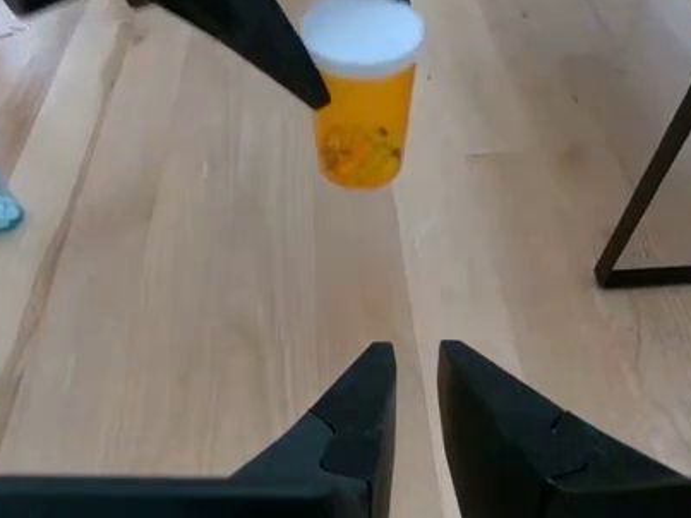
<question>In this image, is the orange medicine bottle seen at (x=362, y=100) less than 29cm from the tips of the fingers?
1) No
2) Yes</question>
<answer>2</answer>
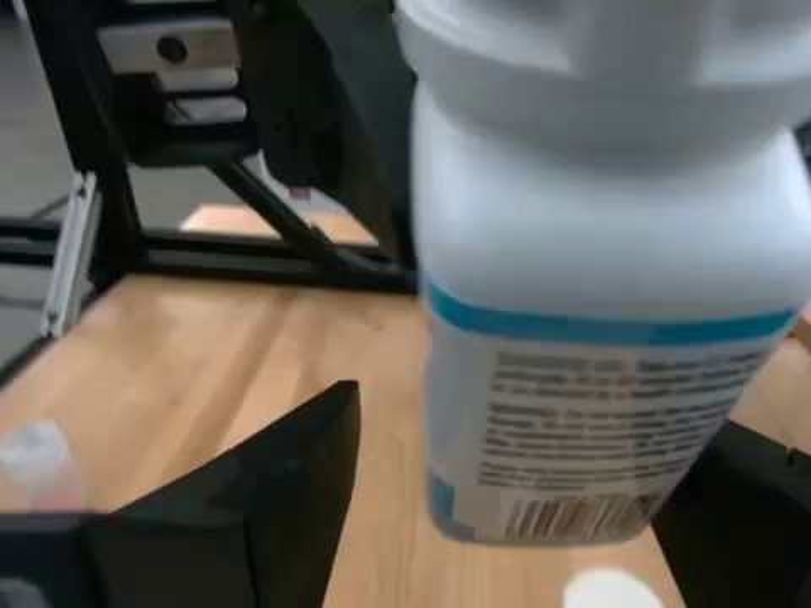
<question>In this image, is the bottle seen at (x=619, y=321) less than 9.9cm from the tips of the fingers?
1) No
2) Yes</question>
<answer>2</answer>
